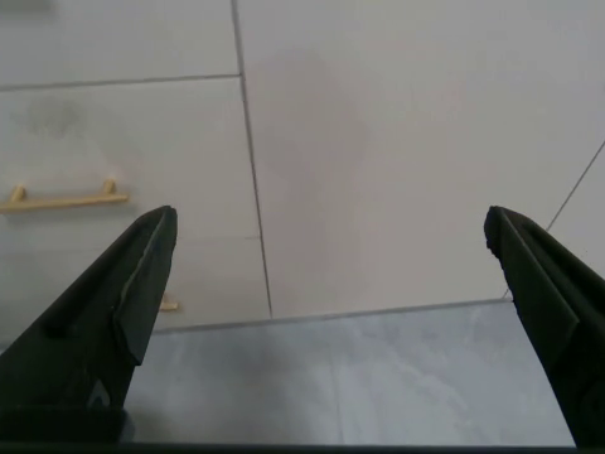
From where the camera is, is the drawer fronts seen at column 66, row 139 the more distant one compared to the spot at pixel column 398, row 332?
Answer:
No
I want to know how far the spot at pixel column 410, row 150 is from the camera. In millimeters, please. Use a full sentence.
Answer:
The spot at pixel column 410, row 150 appears at a camera distance of 489 millimeters.
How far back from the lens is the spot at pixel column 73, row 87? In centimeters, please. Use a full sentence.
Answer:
The range from the camera to the spot at pixel column 73, row 87 is 38.4 centimeters.
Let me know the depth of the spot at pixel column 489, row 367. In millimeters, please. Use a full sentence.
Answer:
From where the picture was taken, the spot at pixel column 489, row 367 is about 786 millimeters away.
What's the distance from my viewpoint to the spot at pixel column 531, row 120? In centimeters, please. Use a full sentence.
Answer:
The distance between the lens and the spot at pixel column 531, row 120 is 46.9 centimeters.
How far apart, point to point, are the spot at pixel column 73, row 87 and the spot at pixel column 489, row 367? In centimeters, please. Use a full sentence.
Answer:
The spot at pixel column 489, row 367 lies at a distance from the spot at pixel column 73, row 87 of about 80.7 centimeters.
